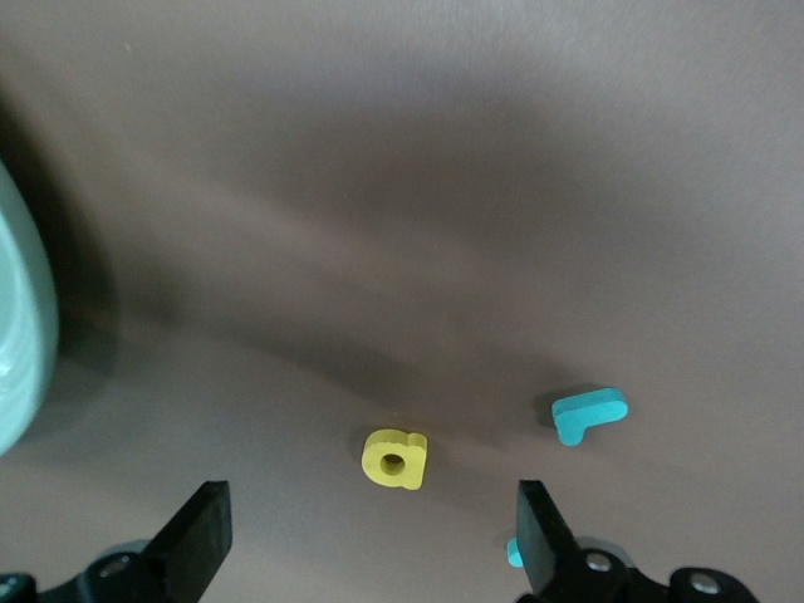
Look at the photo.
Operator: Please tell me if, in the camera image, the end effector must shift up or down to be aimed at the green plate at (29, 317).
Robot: up
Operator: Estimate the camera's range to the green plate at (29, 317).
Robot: 14.8 cm
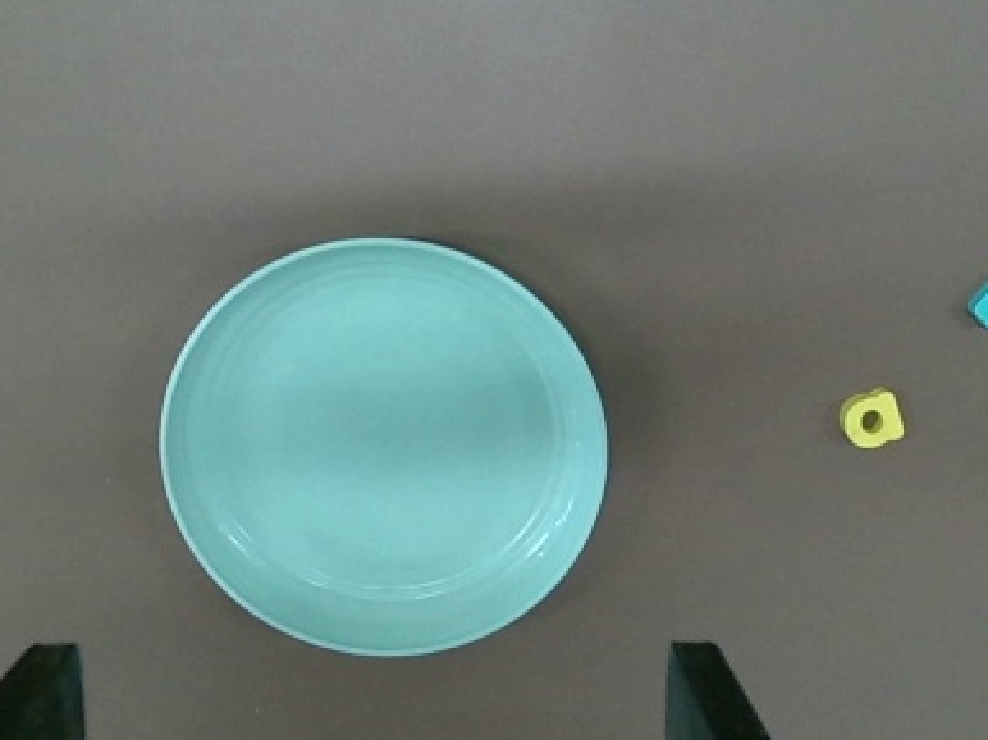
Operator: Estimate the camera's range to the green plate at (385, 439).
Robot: 45.8 cm
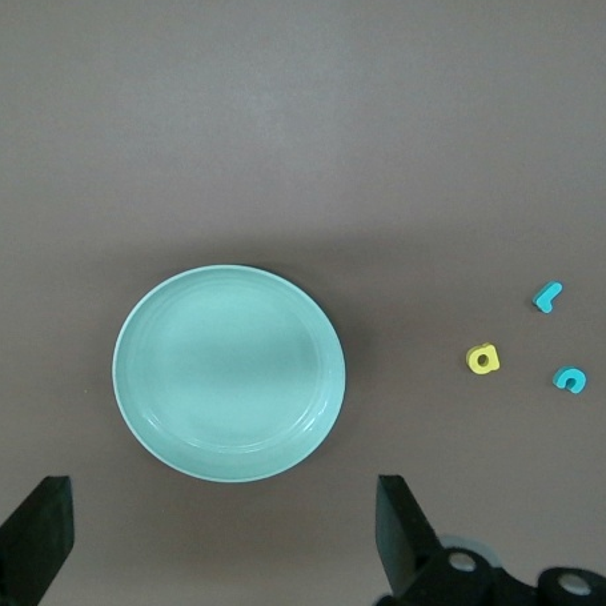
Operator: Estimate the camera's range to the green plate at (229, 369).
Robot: 45.8 cm
